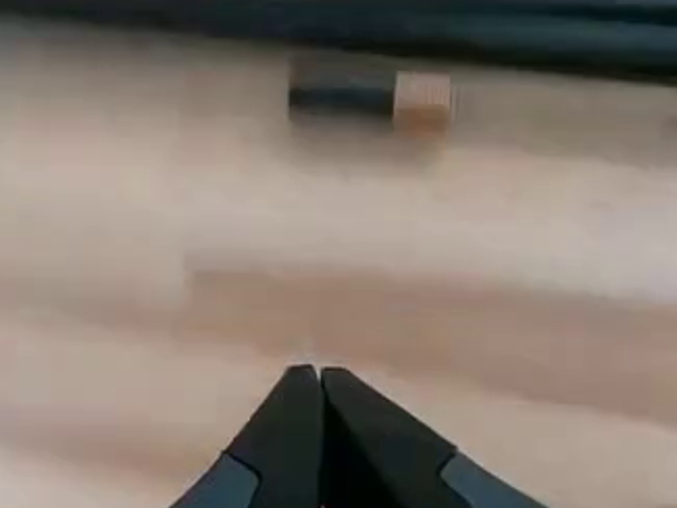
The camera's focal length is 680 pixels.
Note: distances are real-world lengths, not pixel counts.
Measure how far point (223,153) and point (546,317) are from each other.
About 107 millimetres, straight-line.
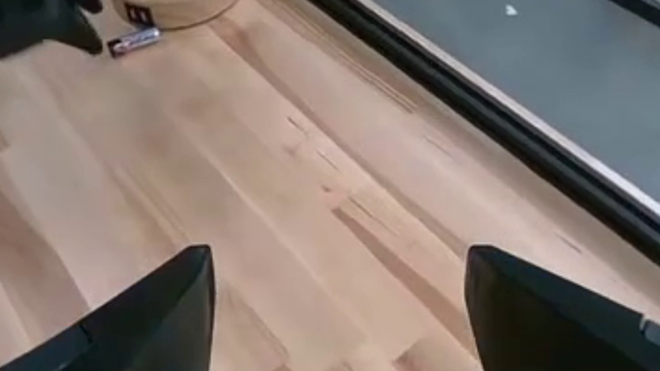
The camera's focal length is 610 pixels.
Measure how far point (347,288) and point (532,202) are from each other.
About 151 millimetres, straight-line.
